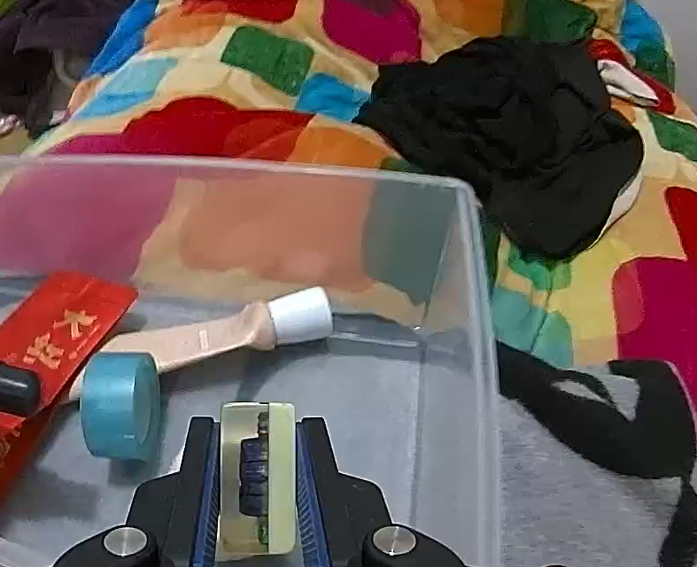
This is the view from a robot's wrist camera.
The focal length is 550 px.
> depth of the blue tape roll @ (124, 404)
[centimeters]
Estimated at 15.9 centimeters.
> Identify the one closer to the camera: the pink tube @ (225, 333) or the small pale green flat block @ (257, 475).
The small pale green flat block.
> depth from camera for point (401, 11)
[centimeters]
The depth is 67.5 centimeters.
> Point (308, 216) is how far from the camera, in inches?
8.2 inches or so.
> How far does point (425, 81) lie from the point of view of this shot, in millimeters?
It's roughly 562 millimeters from the lens.
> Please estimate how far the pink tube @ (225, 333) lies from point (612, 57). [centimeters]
Around 70.1 centimeters.
